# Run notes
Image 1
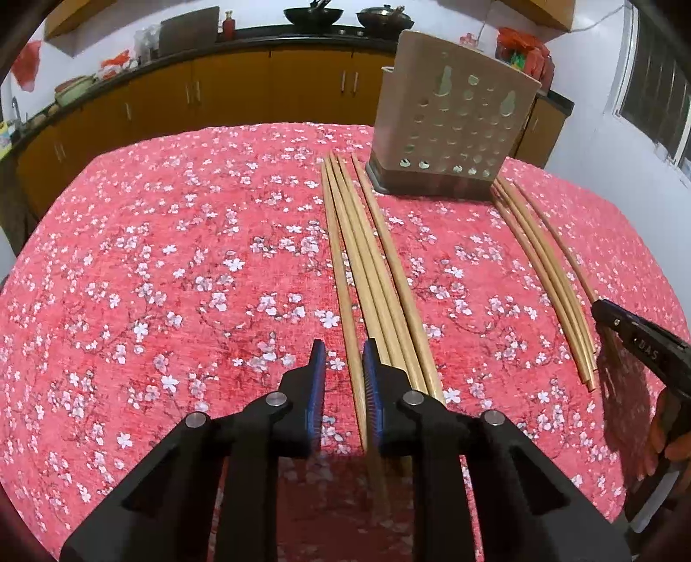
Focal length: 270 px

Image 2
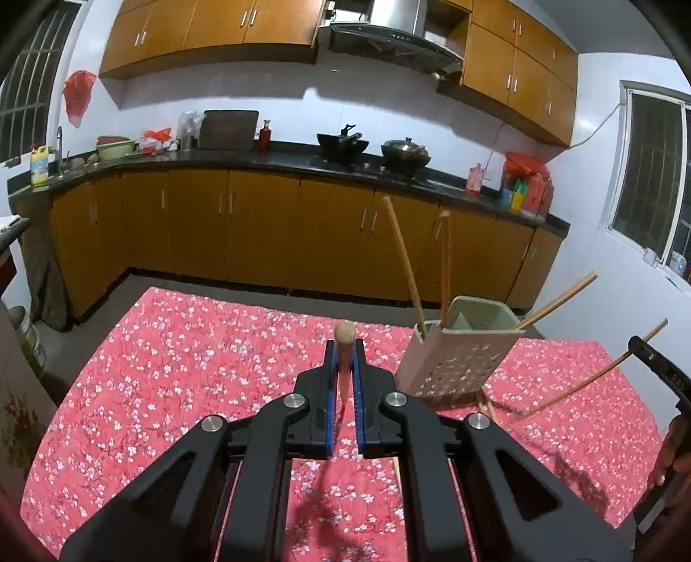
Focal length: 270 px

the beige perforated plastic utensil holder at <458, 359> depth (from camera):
27 centimetres.
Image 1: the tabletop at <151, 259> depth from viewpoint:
15 centimetres.
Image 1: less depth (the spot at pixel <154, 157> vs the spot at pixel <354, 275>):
The spot at pixel <354, 275>.
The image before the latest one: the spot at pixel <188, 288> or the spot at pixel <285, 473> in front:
The spot at pixel <285, 473>.
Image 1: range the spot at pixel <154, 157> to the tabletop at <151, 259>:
20 centimetres.
